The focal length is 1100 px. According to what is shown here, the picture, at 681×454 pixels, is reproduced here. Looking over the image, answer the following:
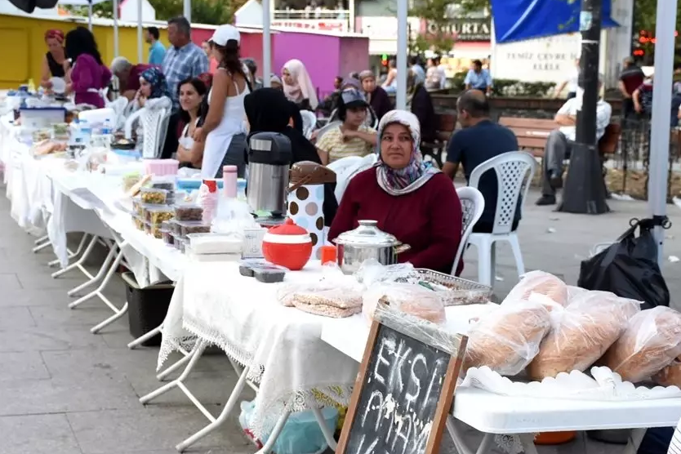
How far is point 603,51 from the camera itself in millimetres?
19076

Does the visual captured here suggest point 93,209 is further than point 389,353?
Yes

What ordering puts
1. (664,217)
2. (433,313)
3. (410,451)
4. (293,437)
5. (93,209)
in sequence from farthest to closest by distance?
(93,209)
(664,217)
(293,437)
(433,313)
(410,451)

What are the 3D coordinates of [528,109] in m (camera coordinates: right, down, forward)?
(2.93, -1.84, 17.12)

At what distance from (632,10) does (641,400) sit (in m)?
15.6

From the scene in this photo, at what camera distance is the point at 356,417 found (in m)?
2.79

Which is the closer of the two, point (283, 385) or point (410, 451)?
point (410, 451)

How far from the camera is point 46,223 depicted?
8.45 meters

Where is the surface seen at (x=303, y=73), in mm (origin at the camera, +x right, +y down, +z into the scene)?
(-488, -2020, 14384)

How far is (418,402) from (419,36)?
38.6m

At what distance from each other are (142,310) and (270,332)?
9.29 ft

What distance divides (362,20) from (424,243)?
46.7m

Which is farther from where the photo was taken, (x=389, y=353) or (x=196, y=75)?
(x=196, y=75)

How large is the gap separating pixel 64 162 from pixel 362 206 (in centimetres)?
369

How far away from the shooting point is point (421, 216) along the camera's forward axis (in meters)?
4.87

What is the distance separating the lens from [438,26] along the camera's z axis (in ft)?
125

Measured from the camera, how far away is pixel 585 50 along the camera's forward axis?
1166 centimetres

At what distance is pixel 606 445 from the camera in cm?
457

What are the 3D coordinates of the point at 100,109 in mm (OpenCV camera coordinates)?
(-2370, -1159, 10813)

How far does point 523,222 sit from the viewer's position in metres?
11.0

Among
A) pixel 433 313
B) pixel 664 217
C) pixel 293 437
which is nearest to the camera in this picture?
pixel 433 313

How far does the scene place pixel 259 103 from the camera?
6146 millimetres

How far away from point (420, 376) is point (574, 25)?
17.1 m
